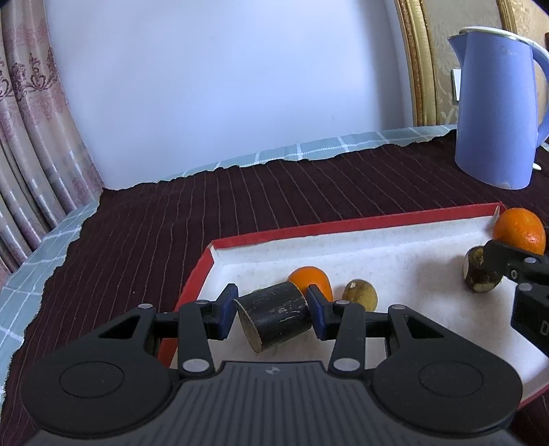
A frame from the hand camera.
**Can the camera see the yellow-brown fruit right now?**
yes

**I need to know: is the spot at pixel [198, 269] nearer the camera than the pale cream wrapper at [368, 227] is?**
There isn't a pale cream wrapper in this view.

